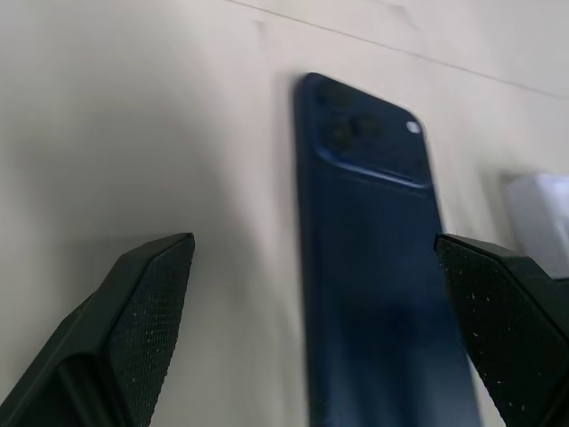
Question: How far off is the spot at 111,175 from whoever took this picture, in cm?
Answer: 10.1 centimeters from the camera.

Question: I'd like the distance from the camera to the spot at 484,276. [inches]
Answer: About 3.0 inches from the camera.

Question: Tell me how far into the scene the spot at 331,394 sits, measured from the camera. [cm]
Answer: 10.6 centimeters, roughly.

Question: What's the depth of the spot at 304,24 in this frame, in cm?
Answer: Its depth is about 17.2 centimeters.

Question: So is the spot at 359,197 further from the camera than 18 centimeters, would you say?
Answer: no

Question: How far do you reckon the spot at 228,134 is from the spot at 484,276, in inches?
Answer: Somewhere around 3.6 inches.

